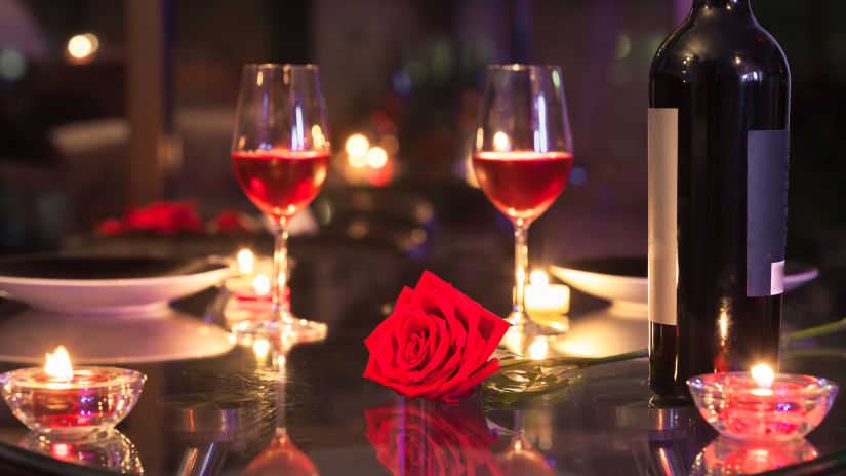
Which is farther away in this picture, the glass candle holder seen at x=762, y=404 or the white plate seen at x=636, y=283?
It would be the white plate.
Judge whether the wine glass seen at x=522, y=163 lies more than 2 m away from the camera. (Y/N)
N
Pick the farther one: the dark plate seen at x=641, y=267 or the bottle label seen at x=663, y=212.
The dark plate, by depth.
